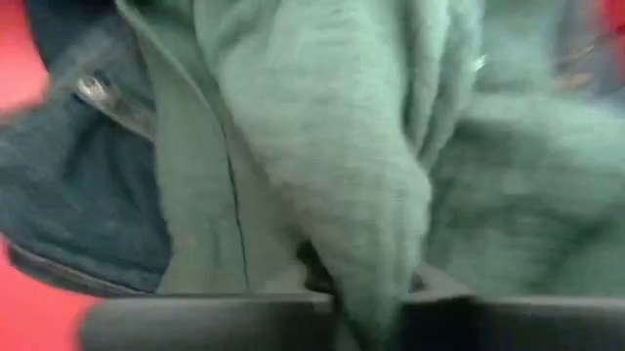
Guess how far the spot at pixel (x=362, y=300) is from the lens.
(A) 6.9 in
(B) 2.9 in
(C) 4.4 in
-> (B)
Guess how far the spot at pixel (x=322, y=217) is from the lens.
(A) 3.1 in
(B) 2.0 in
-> (A)
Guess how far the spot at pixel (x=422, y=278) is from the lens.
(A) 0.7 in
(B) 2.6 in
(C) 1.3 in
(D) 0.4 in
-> (B)
